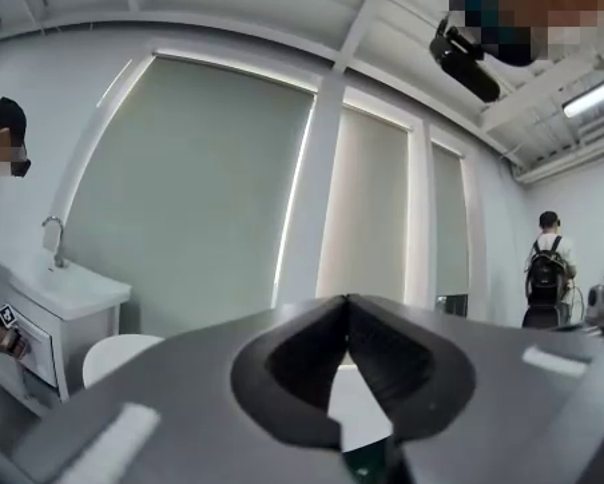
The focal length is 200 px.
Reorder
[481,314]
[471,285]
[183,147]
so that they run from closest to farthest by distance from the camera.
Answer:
[183,147] < [481,314] < [471,285]

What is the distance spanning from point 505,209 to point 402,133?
159.9 cm

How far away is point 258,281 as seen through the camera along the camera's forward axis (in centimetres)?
124.1

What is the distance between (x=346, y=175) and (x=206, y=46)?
1521 millimetres

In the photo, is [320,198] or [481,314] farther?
[481,314]

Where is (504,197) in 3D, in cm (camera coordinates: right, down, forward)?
(239.4, -41.8, 163.2)

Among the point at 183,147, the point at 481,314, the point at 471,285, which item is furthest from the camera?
the point at 471,285

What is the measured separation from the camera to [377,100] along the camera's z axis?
4.412 feet

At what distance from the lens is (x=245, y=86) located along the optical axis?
4.207 ft

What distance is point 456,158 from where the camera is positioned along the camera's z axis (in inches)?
67.84

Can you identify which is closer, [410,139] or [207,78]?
[207,78]

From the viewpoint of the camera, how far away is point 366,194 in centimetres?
143.4

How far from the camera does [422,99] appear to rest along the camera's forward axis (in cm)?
127.8

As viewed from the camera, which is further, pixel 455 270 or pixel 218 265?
pixel 455 270

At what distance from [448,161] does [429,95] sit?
79.0cm

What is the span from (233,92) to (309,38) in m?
0.716

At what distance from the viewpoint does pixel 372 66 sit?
3.656 feet

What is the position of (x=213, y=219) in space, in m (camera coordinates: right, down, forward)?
(-0.537, -0.118, 1.201)

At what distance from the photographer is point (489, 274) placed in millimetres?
1440

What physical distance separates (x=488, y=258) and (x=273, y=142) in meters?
2.178

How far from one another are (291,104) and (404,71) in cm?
104.8

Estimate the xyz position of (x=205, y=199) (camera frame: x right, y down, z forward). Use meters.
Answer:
(-0.600, -0.237, 1.196)

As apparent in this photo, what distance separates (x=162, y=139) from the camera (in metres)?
1.141
